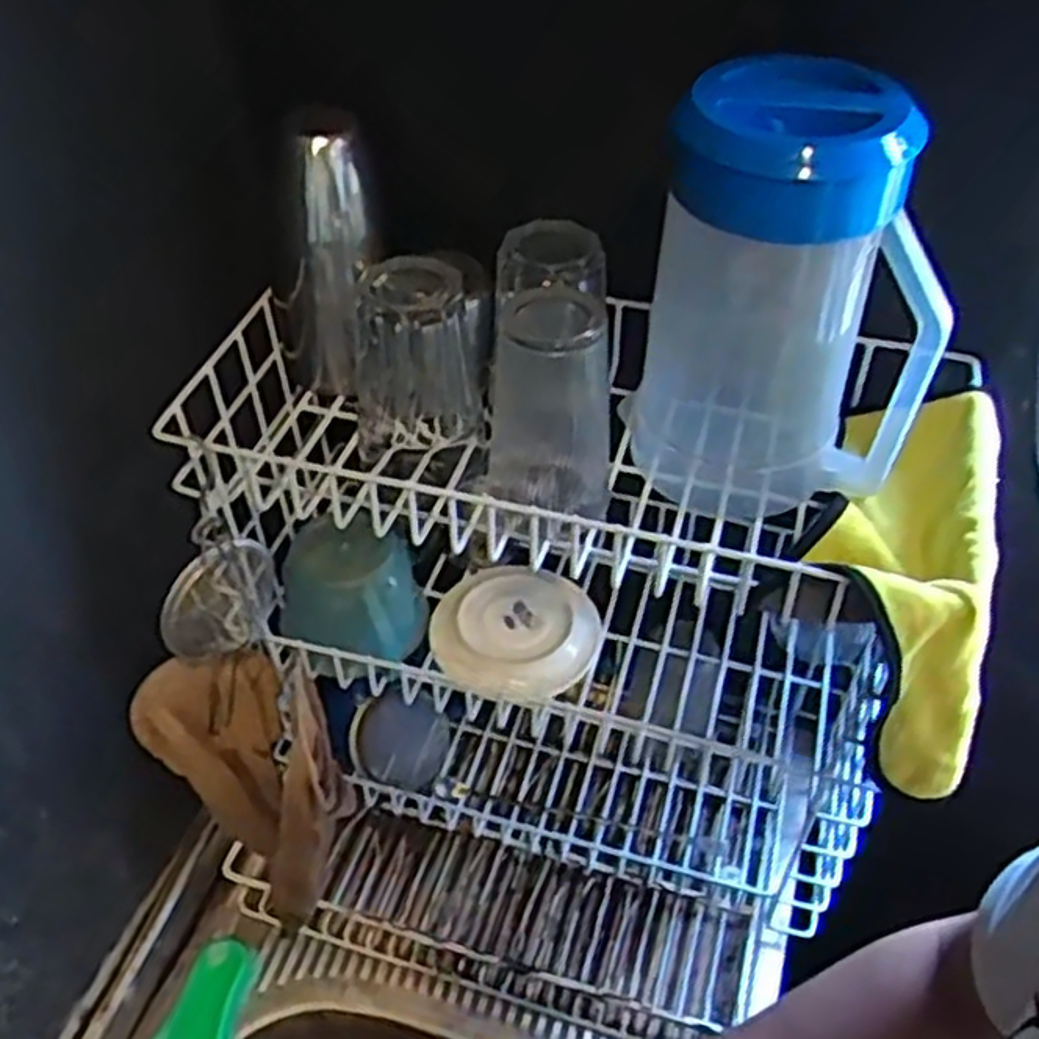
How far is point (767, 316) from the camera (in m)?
0.56
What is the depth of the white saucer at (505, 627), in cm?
82.5
